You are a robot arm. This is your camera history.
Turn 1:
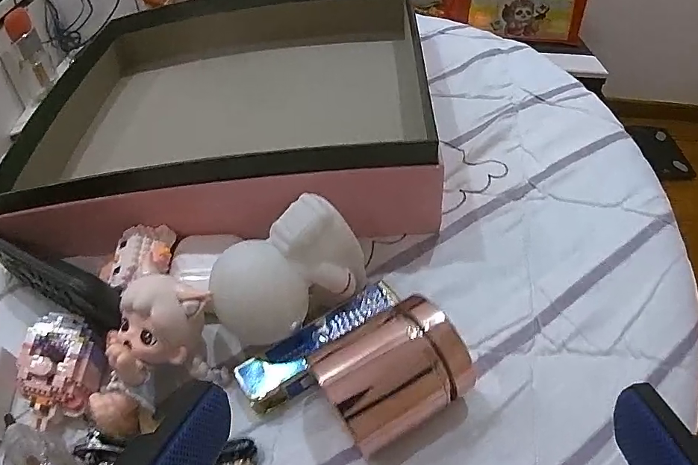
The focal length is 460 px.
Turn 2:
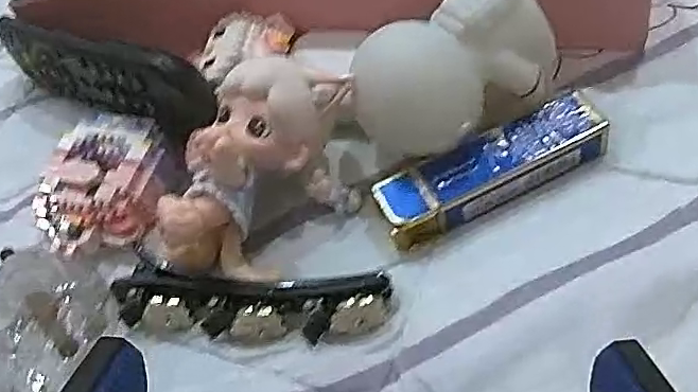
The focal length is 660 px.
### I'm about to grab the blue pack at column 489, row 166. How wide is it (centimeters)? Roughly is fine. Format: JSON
{"value_cm": 2}

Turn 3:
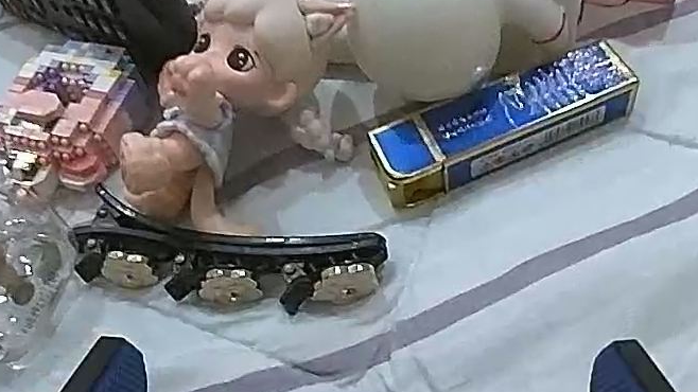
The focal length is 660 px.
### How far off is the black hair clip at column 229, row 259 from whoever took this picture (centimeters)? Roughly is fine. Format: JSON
{"value_cm": 17}

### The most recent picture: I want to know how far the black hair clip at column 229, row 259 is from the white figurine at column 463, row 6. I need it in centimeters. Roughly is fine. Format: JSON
{"value_cm": 9}

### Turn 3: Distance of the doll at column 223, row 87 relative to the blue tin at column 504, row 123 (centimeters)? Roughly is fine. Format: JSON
{"value_cm": 8}

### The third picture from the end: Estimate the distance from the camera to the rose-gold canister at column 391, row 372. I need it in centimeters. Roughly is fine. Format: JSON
{"value_cm": 16}

